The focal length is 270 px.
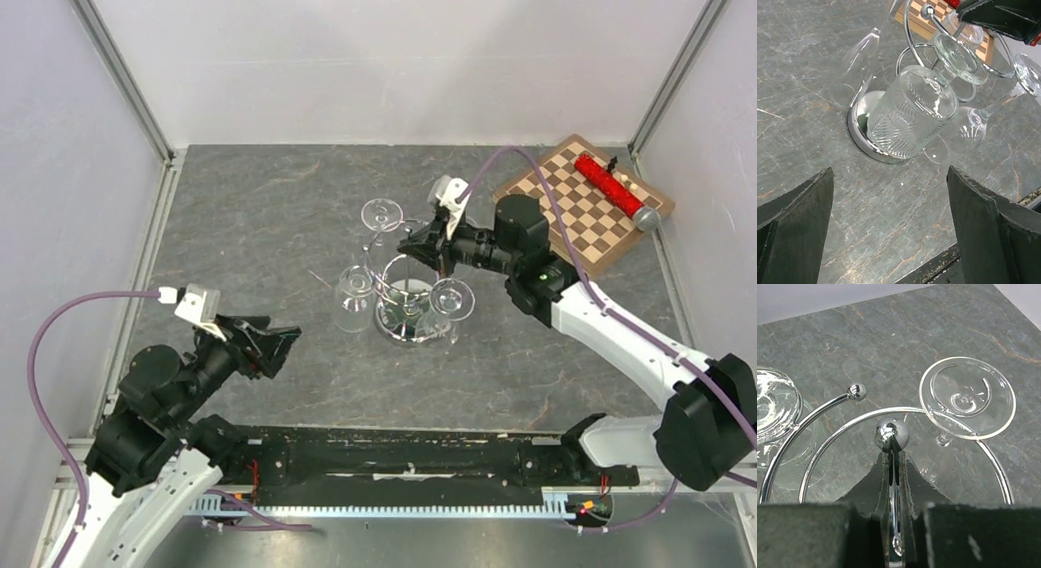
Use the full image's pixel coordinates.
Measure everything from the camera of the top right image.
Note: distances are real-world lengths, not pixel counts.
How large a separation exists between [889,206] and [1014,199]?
0.281 m

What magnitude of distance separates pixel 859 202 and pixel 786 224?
0.326 m

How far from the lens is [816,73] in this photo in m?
0.489

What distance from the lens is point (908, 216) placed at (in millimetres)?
425

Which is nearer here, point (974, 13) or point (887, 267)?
point (974, 13)

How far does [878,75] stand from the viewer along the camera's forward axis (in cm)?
55.7

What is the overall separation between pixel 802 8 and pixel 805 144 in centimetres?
33.1

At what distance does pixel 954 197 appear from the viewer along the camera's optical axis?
0.134 meters

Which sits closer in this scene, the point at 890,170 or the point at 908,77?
the point at 908,77

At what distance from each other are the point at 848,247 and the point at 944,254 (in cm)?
15.6

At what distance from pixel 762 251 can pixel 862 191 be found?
0.349 m

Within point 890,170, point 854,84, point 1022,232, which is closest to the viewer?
point 1022,232

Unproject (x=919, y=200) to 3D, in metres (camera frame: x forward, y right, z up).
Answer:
(0.447, 0.034, -0.098)

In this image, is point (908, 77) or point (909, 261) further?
point (909, 261)

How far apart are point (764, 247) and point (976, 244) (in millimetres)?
73

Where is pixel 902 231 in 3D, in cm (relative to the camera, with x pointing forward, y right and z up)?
(40.8, 0.5, -13.7)

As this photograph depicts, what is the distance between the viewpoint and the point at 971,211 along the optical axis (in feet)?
0.351

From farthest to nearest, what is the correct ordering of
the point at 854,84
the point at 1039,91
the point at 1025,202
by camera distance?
the point at 1025,202 > the point at 854,84 > the point at 1039,91

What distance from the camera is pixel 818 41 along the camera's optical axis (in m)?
0.529

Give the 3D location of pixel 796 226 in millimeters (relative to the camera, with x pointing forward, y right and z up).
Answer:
(90, -35, -29)

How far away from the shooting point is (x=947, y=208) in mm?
465

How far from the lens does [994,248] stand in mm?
84

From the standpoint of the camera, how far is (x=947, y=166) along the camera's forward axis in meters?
0.513
